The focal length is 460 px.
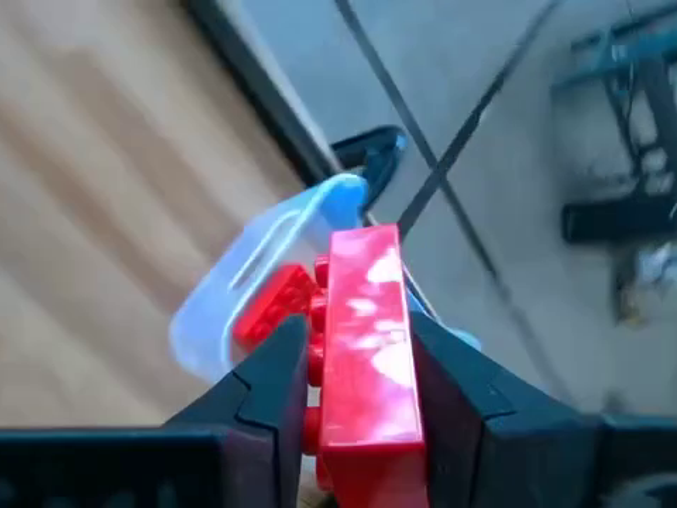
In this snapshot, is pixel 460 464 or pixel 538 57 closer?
pixel 460 464

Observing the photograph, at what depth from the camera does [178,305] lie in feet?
0.90

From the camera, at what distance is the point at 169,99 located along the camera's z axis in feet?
0.92

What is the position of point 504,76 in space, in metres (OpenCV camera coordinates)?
(0.895, -0.963, 2.536)

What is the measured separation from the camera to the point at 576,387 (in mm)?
2899

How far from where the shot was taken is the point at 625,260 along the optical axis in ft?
12.06

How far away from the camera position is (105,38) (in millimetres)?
255

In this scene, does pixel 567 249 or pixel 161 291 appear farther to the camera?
pixel 567 249

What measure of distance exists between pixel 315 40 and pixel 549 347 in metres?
2.10

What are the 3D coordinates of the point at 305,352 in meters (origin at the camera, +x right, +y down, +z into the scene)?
(-0.006, 0.019, 0.087)

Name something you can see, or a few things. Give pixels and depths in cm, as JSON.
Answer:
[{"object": "red brick", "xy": [364, 352], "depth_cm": 9.0}]

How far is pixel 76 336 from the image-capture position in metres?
0.23

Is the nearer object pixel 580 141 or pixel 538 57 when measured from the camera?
pixel 538 57

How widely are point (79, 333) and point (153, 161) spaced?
108 millimetres

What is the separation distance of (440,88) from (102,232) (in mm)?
2073

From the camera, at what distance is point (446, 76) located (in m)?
2.13

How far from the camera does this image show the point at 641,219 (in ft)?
10.88

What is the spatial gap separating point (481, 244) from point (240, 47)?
2.05m
